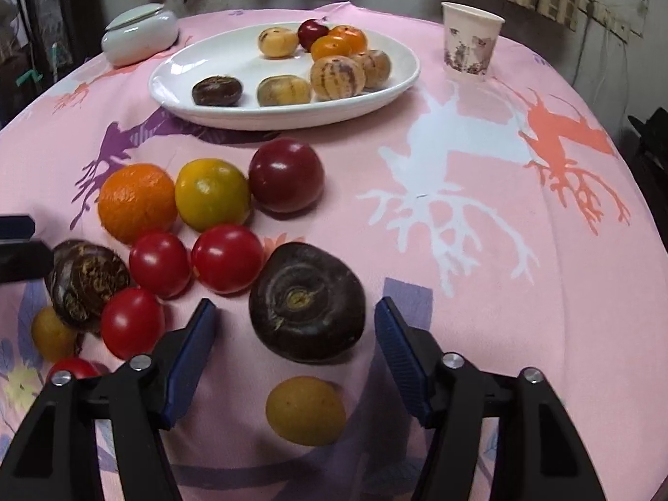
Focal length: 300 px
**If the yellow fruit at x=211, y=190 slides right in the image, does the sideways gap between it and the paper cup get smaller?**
Yes

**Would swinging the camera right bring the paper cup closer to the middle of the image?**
Yes

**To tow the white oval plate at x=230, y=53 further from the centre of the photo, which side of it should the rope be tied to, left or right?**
Left

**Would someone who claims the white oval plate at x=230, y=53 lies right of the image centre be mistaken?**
Yes

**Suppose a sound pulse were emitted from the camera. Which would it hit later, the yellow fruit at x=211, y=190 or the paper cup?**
The paper cup

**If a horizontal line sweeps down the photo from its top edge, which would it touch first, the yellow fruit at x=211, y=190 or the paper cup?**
The paper cup

